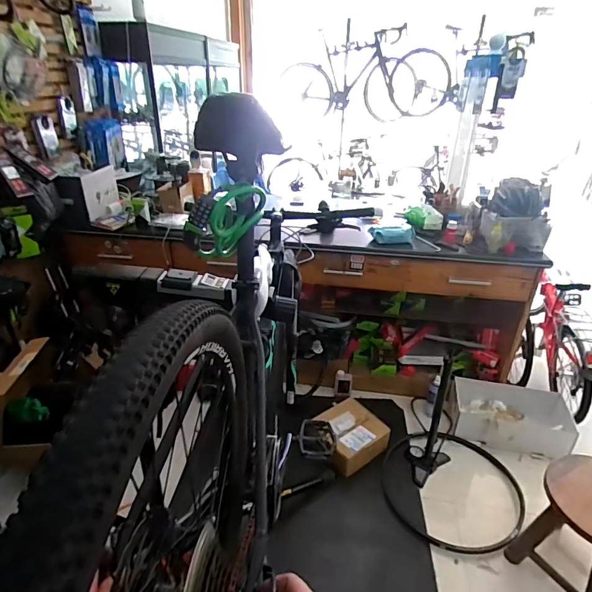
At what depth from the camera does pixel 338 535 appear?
1.542m

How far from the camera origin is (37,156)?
2.436 metres

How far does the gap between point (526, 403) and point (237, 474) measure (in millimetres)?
2011

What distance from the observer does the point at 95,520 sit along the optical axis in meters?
0.216

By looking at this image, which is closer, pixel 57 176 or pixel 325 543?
pixel 325 543

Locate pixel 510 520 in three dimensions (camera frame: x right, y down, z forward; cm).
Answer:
(87.5, 91.6, 168.7)

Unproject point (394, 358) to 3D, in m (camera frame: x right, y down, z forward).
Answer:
(0.570, 0.365, 2.394)

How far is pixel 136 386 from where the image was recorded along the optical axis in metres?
0.277

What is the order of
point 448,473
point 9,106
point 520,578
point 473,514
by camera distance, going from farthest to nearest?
point 9,106
point 448,473
point 473,514
point 520,578

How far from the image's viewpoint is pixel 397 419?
7.283 ft

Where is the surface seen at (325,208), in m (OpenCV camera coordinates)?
(0.103, -0.306, 1.450)

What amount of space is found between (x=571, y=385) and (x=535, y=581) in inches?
41.57

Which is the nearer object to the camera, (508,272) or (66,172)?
(508,272)

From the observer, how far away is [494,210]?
6.564 ft

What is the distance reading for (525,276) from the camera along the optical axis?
194.8cm

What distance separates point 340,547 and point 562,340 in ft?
5.314

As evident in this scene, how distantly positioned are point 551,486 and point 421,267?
106.6 cm

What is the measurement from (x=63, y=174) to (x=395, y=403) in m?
2.285

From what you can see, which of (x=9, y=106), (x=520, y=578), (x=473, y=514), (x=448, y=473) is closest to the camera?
(x=520, y=578)

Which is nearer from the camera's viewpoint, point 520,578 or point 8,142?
point 520,578

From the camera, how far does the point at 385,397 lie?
7.815ft

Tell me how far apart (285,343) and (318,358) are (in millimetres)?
839

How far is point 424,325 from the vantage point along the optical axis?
2483 millimetres
